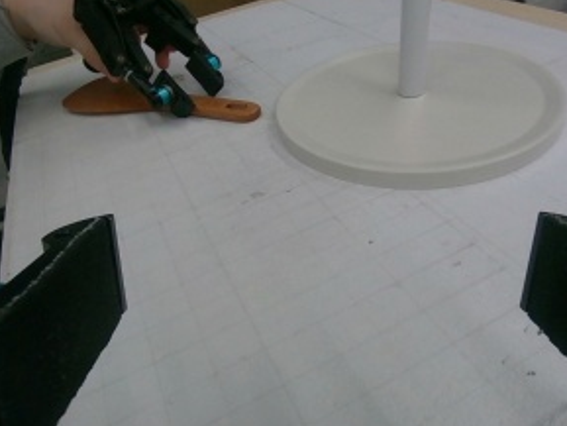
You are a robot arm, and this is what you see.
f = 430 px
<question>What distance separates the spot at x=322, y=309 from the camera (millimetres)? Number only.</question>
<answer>202</answer>
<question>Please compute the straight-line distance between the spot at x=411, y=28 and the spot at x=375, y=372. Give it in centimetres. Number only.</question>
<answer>23.0</answer>
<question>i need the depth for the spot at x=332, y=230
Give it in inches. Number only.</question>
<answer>9.5</answer>
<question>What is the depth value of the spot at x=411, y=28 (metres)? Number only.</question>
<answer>0.292</answer>
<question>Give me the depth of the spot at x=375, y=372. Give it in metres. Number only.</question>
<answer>0.175</answer>
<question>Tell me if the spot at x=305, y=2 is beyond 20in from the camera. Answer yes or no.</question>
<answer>Yes.</answer>
